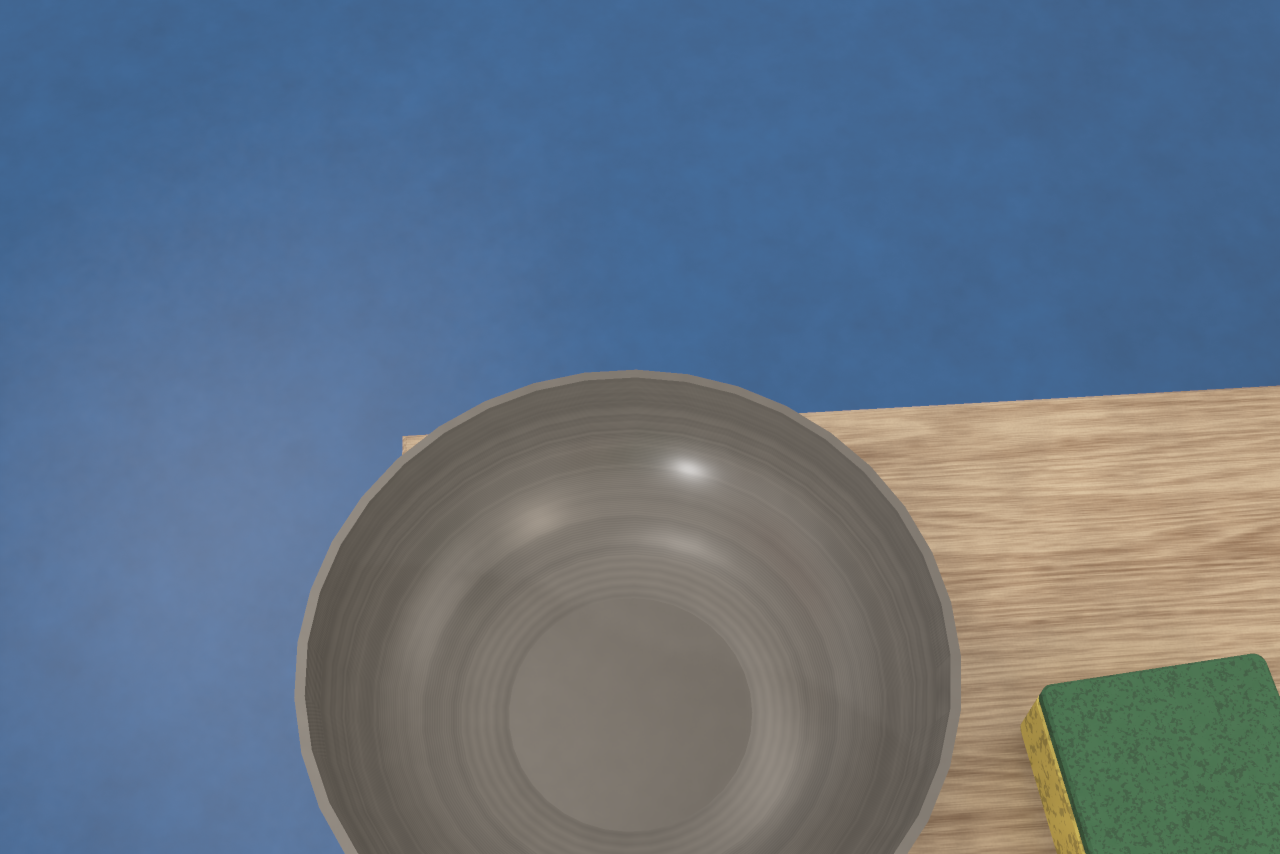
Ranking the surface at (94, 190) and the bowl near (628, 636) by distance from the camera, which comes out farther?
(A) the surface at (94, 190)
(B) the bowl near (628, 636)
A
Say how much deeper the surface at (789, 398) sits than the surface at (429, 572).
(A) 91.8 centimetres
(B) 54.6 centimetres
A
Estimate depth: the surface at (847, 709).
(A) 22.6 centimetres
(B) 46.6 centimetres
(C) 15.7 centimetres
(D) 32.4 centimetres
B
